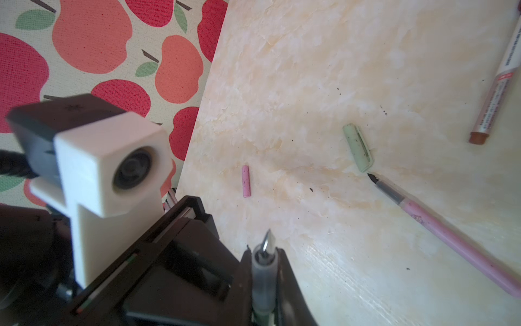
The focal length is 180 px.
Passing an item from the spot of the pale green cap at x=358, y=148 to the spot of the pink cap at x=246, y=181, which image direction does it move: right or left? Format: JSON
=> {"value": "left"}
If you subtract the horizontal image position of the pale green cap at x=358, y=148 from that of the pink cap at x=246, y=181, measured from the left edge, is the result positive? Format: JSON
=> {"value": "no"}
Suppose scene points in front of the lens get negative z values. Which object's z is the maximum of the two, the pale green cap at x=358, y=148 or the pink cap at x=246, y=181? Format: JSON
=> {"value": "the pale green cap"}
